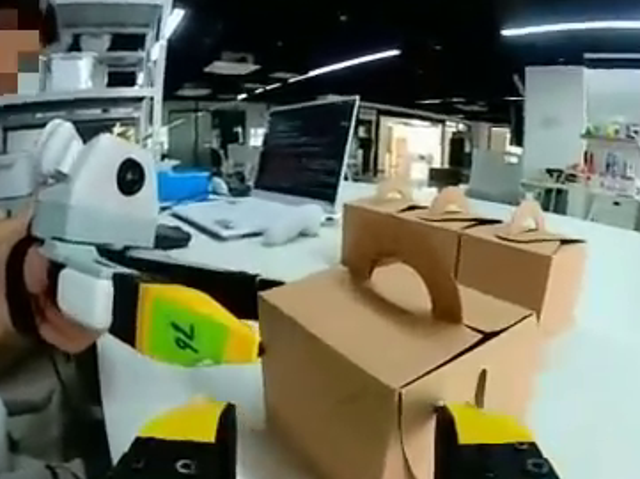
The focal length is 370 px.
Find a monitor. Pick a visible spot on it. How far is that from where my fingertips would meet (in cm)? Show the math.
Where the fingertips would meet: pixel (366, 384), depth ~ 12.8 cm
Monitor: pixel (307, 141), depth ~ 83.1 cm
Forward = object depth - fingertip depth = 83.1 - 12.8 = 70.3 cm
Right of the fingertips ~ -7.5 cm
Down from the fingertips ~ -26.2 cm
Straight-line distance = sqrt(forward**2 + right**2 + down**2) = sqrt(70.3**2 + (-7.5)**2 + (-26.2)**2) = 75.4 cm
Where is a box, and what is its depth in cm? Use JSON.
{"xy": [374, 341], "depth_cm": 13.4}
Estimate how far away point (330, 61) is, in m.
5.12
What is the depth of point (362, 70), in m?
5.31
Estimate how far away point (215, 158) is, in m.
5.57
